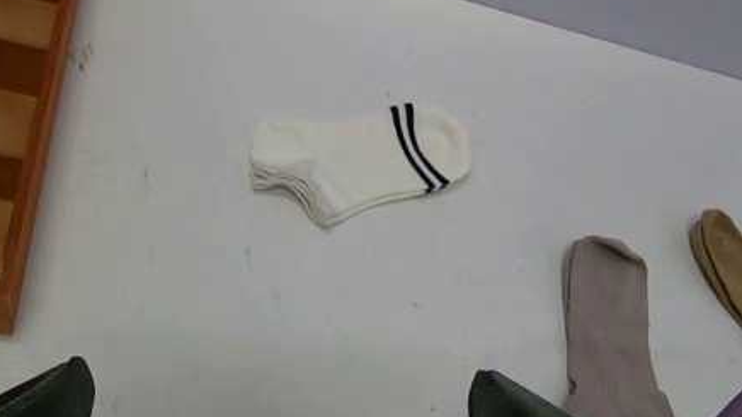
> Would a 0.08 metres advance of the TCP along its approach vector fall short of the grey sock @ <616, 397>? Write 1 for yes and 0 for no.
1
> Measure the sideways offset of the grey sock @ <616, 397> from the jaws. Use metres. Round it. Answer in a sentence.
With respect to the gripper tips, the lateral displacement of the grey sock @ <616, 397> is 0.24 metres to the right.
